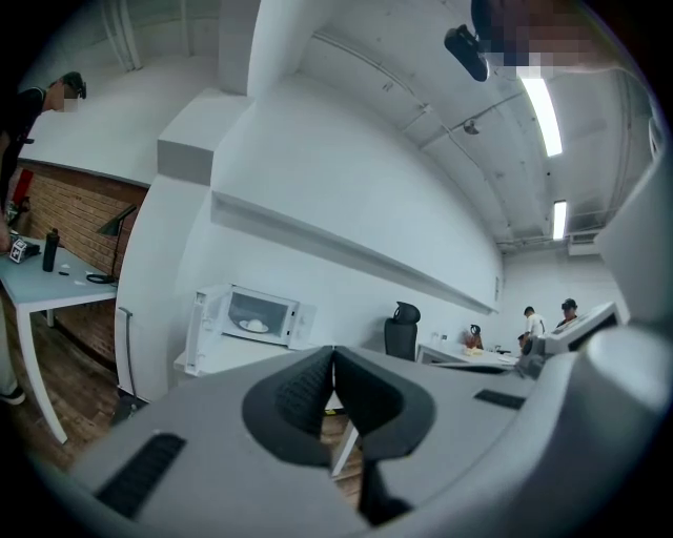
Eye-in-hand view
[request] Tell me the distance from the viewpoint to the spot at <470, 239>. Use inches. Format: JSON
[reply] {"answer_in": 77.8}
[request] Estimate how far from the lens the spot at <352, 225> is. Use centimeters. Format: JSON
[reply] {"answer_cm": 109.8}
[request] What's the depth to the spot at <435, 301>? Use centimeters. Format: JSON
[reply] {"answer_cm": 175.0}
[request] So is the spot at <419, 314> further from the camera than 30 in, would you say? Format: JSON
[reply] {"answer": true}
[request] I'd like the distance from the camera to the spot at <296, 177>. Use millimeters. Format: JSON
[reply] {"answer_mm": 942}
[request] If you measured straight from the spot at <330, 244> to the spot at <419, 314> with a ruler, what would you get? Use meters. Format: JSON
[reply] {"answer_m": 0.981}
